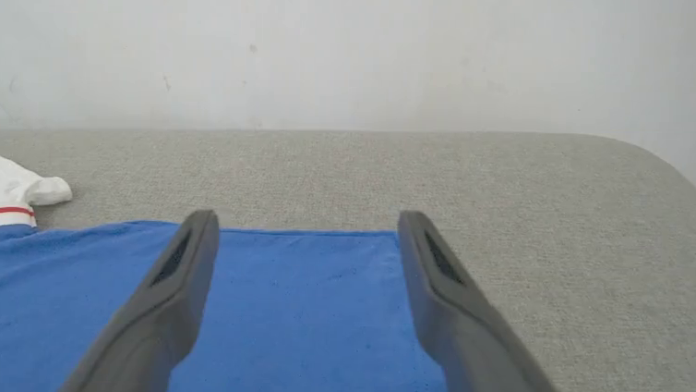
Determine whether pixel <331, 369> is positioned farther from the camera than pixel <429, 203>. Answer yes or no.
no
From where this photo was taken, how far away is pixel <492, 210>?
~36.9 centimeters
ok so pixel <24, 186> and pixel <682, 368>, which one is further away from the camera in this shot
pixel <24, 186>
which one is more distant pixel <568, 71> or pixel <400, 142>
pixel <568, 71>
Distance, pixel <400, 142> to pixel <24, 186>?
~33.6 centimeters
